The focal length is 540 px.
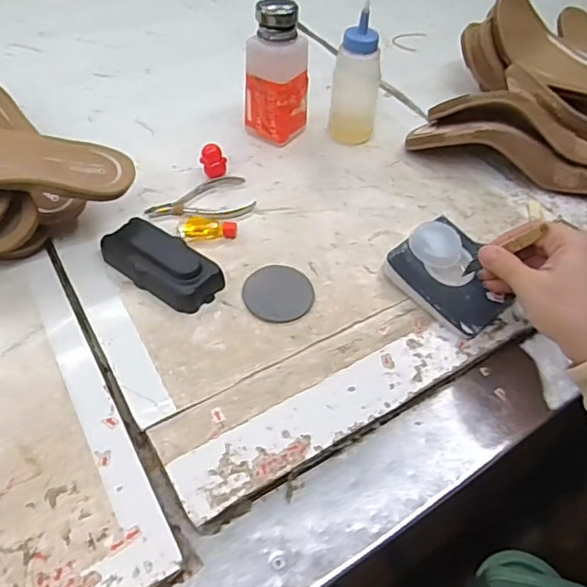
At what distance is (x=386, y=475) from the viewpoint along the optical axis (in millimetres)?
373

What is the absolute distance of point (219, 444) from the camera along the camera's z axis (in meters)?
0.36

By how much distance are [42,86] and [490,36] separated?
20.90 inches

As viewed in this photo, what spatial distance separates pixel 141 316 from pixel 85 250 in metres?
0.10

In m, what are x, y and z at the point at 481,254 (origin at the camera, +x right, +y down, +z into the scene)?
(0.152, -0.031, 0.429)

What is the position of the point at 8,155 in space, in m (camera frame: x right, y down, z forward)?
(-0.230, -0.112, 0.434)

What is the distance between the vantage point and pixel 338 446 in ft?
1.22

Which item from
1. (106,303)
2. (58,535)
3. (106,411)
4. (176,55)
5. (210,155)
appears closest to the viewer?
(58,535)

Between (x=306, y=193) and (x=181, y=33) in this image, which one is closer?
(x=306, y=193)

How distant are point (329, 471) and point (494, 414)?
0.455 ft

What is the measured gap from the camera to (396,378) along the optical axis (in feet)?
1.33

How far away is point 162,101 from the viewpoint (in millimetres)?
632

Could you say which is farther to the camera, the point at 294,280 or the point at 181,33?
the point at 181,33

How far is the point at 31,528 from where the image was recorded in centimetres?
32.7

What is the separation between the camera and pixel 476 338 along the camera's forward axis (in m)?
0.43

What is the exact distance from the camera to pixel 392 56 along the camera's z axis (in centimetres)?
75.1

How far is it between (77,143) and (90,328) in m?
0.16

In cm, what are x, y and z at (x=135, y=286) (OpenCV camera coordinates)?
(-13.1, -0.6, 44.9)

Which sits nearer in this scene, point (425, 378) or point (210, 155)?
point (425, 378)

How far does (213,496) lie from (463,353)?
218 millimetres

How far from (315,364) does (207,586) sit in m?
0.16

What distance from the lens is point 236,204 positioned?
0.52m

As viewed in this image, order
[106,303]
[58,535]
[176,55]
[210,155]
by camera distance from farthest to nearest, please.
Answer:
1. [176,55]
2. [210,155]
3. [106,303]
4. [58,535]
